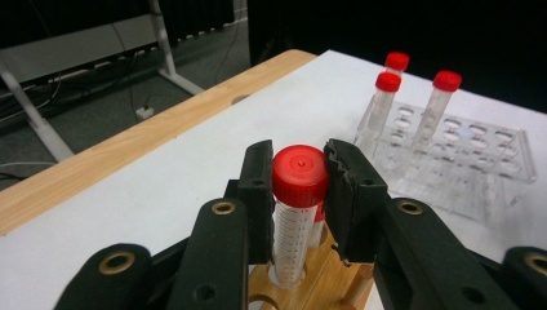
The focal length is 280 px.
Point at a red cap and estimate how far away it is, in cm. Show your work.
Position in the image: (447, 80)
Opposite edges: (435, 77), (459, 85)
Apparent span = sqrt((459 - 435)**2 + (85 - 77)**2) = 25 px
Physical span ~ 2.1 cm
Depth = focal length * physical span / apparent span = 280 * 2.1 / 25 = 23.5 cm
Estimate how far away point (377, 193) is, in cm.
7.1
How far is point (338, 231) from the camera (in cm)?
8.1
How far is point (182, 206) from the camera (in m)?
0.300
